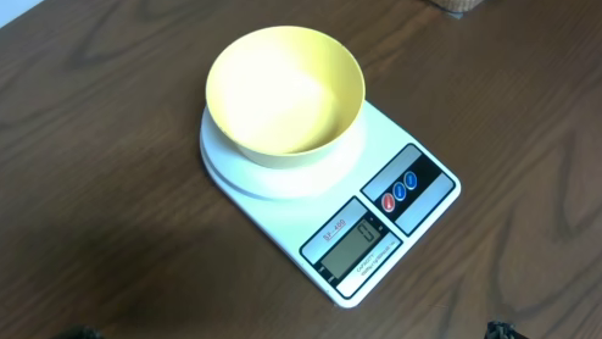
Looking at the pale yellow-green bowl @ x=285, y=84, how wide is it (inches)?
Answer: 4.4
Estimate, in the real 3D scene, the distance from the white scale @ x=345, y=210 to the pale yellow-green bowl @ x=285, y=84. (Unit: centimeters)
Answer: 11.8
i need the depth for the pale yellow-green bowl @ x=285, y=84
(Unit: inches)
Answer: 13.2
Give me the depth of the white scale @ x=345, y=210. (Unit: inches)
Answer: 12.8
